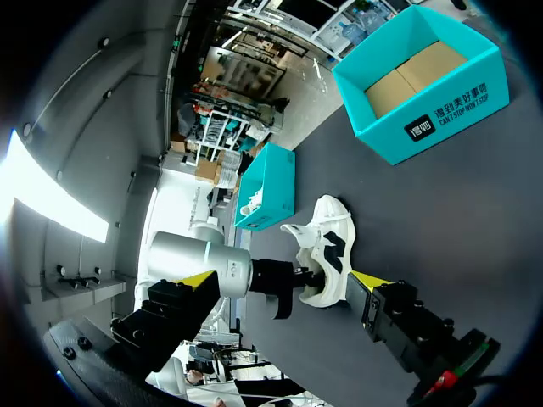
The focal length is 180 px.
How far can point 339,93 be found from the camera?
186.2cm

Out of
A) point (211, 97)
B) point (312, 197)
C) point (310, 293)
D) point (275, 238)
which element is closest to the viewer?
point (310, 293)

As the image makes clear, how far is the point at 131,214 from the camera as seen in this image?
358.3 cm

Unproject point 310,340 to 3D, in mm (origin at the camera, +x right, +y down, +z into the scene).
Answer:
(85, 403, 433)

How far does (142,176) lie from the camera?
397.2 centimetres

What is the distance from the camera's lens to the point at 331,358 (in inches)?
13.57

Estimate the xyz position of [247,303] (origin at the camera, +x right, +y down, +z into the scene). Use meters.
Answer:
(-0.211, 0.552, 0.927)

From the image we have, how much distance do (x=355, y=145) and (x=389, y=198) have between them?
0.662ft

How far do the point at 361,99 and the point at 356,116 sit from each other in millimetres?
140

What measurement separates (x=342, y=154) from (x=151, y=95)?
3.987 m

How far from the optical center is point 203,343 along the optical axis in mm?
1851

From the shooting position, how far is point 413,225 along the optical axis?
0.280 metres

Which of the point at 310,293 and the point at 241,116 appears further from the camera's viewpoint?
the point at 241,116

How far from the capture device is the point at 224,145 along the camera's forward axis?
3983 mm

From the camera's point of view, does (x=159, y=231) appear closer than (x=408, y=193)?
Yes

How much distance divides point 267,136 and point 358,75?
376.9 centimetres

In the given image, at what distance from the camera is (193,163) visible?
15.597 ft

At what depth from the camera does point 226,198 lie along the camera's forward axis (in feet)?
12.556

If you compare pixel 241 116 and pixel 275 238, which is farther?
pixel 241 116

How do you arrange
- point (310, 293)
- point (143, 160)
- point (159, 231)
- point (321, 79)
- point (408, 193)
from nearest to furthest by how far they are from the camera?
point (159, 231) < point (408, 193) < point (310, 293) < point (321, 79) < point (143, 160)

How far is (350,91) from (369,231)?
35.5 cm

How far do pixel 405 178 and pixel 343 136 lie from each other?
0.270m

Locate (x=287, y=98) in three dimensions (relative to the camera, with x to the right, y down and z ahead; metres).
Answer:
(0.086, -2.424, 3.392)
